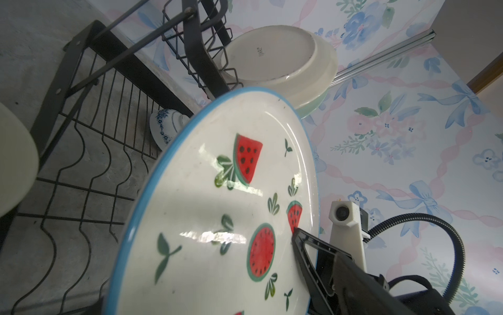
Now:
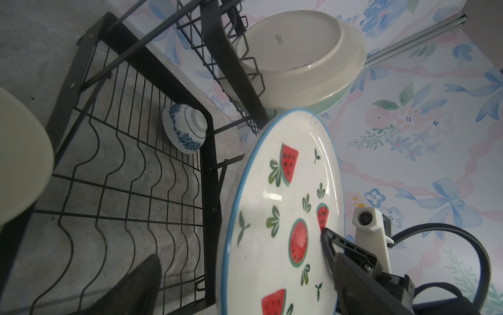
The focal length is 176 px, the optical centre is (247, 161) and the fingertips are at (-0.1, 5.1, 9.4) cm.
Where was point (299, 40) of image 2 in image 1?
[278, 53]
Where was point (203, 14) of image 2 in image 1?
[186, 30]
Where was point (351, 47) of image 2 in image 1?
[324, 60]
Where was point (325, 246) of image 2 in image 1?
[296, 249]
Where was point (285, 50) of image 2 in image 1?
[266, 61]
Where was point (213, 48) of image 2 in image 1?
[194, 61]
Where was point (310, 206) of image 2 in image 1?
[278, 206]
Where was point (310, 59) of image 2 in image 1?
[287, 70]
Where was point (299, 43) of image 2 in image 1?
[278, 56]
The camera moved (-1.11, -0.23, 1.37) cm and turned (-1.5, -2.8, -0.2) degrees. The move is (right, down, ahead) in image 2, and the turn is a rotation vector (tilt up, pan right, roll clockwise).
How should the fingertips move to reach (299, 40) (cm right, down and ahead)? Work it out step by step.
In image 1: (278, 53)
Lens distortion: small
Without the rotation = (278, 53) rotated by (1.5, 2.8, 0.2) degrees = (288, 46)
Shift in x = 288 − 299 = -11 px
Pixels from centre = 288 − 247 = 41 px
Depth = (focal length × move right − pixels from centre × move ahead) / shift = (176 × (-1.11) − 41 × 1.37) / (-11) = (-195.36 − 56.17) / (-11) = -251.53 / (-11) = 22.9 cm
Right of the camera ≈ 6.8 cm
Down from the camera ≈ -14.8 cm
Offset = (right, down, depth) − fingertips = (6.8, -14.8, 22.9) − (-0.1, 5.1, 9.4) = (6.9, -19.9, 13.5) cm
If I closed now, would that point be between the fingertips? no
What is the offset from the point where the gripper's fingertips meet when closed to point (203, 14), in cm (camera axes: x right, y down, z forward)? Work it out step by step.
In image 1: (186, 30)
Lens distortion: small
Without the rotation = (186, 30) rotated by (1.5, 2.8, 0.2) degrees = (195, 25)
Shift in y = 25 − 14 = 11 px
Pixels from centre = 25 − 161 = -136 px
Depth = (focal length × move down − pixels from centre × move ahead) / shift = (176 × (-0.23) − (-136) × 1.37) / 11 = (-40.48 − (-186.32)) / 11 = 145.84 / 11 = 13.3 cm
Right of the camera ≈ -3.3 cm
Down from the camera ≈ -10.4 cm
Offset = (right, down, depth) − fingertips = (-3.3, -10.4, 13.3) − (-0.1, 5.1, 9.4) = (-3.2, -15.5, 3.9) cm
If I closed now, would that point be between the fingertips? no
